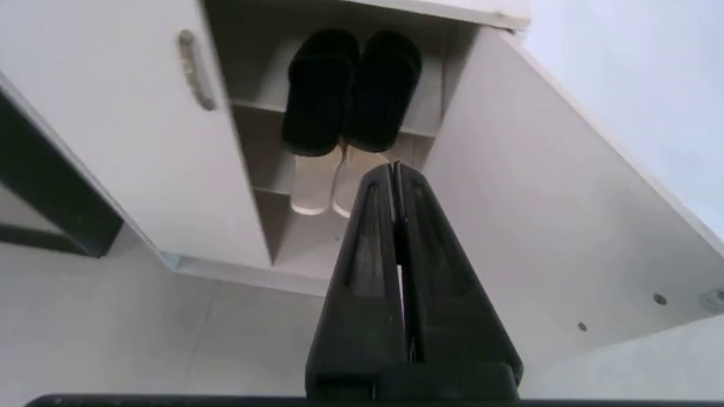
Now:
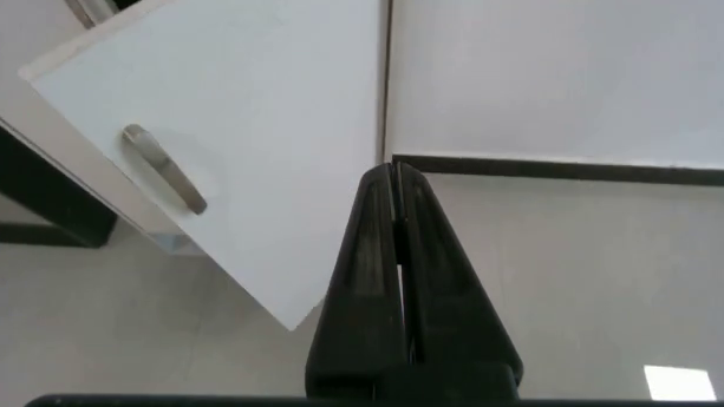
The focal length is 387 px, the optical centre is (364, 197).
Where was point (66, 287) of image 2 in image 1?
[63, 295]
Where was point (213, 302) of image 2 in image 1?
[215, 318]
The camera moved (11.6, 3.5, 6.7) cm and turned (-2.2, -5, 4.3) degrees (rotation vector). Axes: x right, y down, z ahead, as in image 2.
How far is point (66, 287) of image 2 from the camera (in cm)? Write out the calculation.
Match in image 1: (63, 295)
Lens distortion: small
With the camera's turn undone = (63, 295) rotated by (2.2, 5, -4.3) degrees = (123, 294)
Shift in x = 123 - 66 = 57 px
Pixels from centre = 123 - 364 = -241 px
Depth = (focal length × move right - pixels from centre × move ahead) / shift = (387 × 11.6 - (-241) × 6.7) / 57 = (4489.2 - (-1614.7)) / 57 = 6103.9 / 57 = 107.1 cm
